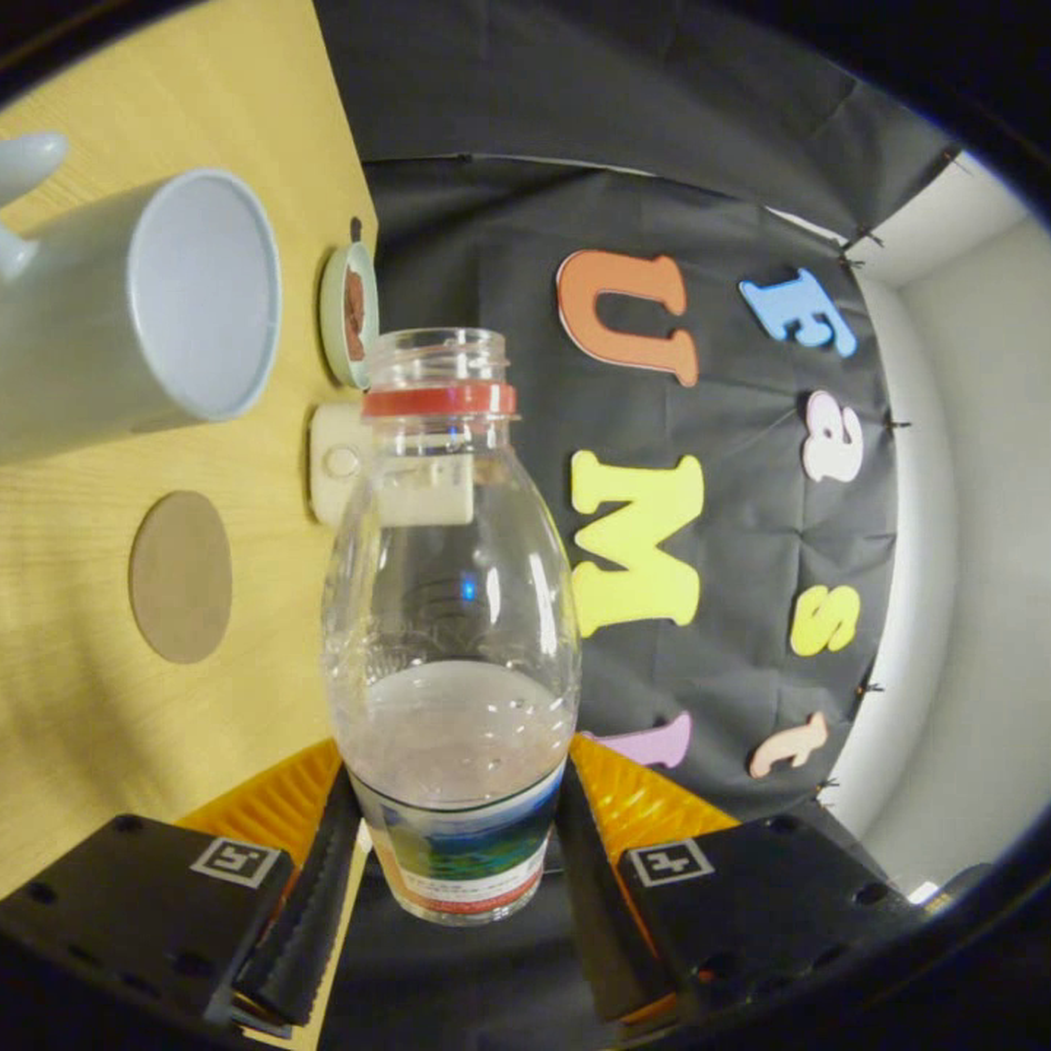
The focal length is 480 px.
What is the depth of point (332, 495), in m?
0.433
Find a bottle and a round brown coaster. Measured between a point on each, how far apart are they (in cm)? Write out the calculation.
Bottle: pixel (450, 613), depth ≈ 9.0 cm
Round brown coaster: pixel (181, 577), depth ≈ 25.1 cm
Difference across the image ≈ 16.3 cm
Depth difference = 25.1 - 9.0 = 16.1 cm
Total distance = sqrt(difference across the image^2 + depth difference^2) = sqrt(16.3^2 + 16.1^2) = 22.9 cm
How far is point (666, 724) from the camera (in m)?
0.854
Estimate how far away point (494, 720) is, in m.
0.092
